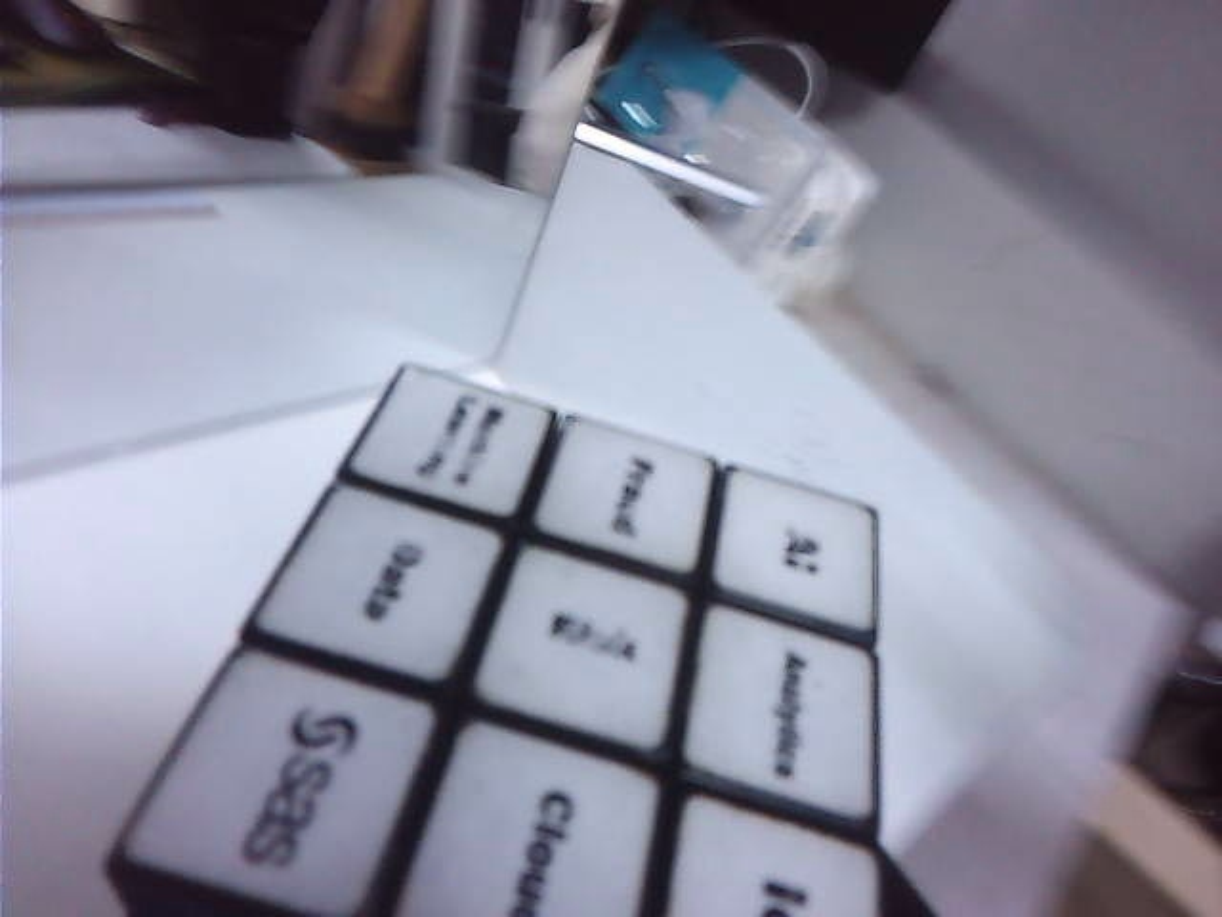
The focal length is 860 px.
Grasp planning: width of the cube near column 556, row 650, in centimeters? 1.7 cm
